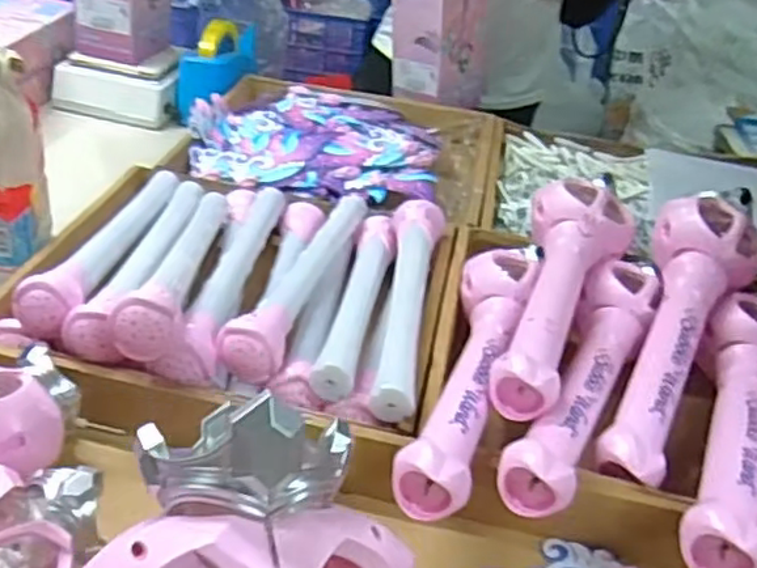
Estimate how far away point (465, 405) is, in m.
0.607
